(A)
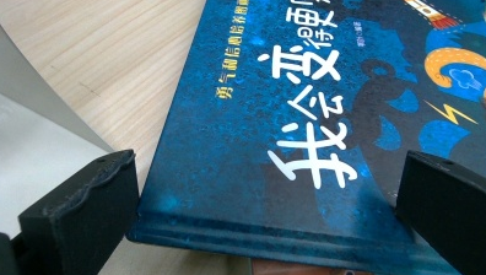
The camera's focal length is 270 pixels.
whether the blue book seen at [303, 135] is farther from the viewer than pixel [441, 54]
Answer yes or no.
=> No
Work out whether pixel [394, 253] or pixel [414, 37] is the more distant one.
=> Pixel [414, 37]
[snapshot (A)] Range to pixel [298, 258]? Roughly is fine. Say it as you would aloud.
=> Eight centimetres
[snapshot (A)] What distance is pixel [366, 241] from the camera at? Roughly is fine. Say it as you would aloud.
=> Eight centimetres
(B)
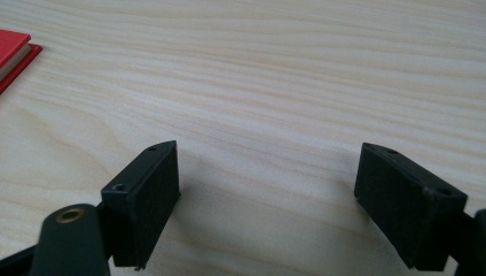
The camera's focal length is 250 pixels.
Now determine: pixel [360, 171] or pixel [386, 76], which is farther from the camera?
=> Pixel [386, 76]
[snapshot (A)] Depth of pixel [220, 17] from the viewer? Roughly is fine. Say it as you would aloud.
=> Sixteen centimetres
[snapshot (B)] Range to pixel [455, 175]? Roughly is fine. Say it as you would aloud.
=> Eleven centimetres
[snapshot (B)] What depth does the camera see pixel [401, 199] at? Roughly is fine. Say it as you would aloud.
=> Seven centimetres
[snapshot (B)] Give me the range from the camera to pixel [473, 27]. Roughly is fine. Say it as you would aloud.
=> Sixteen centimetres
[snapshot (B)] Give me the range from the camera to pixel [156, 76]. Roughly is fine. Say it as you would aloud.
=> Fourteen centimetres
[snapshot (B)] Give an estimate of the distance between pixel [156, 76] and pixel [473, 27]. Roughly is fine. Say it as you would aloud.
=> Nineteen centimetres
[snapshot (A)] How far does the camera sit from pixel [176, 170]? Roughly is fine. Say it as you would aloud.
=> Nine centimetres
